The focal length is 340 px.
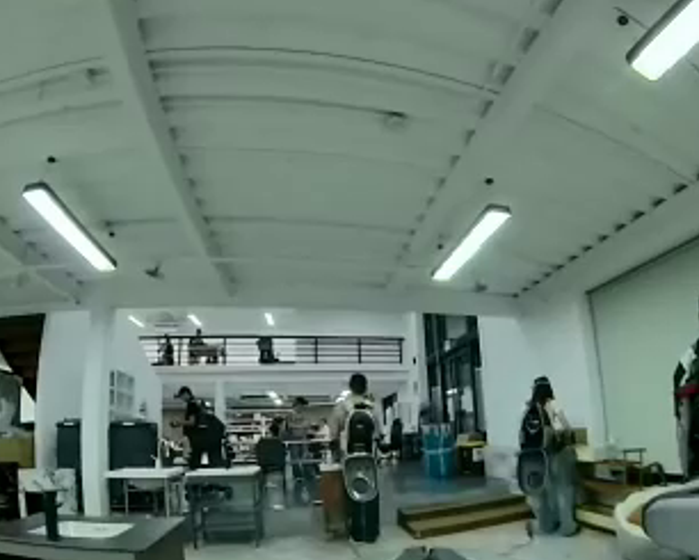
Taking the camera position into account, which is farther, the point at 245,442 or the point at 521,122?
the point at 245,442

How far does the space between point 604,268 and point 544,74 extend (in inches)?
95.58

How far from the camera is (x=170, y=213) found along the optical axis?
289.4cm

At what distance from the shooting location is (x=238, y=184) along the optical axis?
2.66 m

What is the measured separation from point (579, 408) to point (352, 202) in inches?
127.66

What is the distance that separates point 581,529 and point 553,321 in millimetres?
2477

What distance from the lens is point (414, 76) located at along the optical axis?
1826 mm

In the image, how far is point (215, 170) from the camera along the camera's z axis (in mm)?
2501

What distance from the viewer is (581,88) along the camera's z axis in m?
1.69

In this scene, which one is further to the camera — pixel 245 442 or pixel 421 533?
pixel 245 442

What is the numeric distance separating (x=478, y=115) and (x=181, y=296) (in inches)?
141.95

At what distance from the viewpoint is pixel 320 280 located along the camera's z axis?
4.18 m

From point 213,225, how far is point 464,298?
122.51 inches

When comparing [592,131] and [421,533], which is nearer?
[592,131]

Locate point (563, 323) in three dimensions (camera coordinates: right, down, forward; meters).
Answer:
(2.530, 0.407, 3.593)

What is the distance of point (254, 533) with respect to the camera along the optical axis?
2.98 m

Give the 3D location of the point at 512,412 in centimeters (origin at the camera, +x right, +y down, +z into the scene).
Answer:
(236.8, 185.7, 432.6)

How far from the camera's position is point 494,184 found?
2571mm

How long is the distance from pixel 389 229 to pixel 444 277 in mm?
704

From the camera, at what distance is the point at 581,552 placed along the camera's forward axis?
1.69 m

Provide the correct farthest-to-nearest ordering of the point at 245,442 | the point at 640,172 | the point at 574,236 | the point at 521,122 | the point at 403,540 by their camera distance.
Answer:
the point at 245,442, the point at 574,236, the point at 403,540, the point at 640,172, the point at 521,122

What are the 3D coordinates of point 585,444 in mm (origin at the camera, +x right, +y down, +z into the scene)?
(2574, 1686, 2853)

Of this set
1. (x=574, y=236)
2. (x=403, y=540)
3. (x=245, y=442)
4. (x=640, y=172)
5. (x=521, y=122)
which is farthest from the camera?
(x=245, y=442)
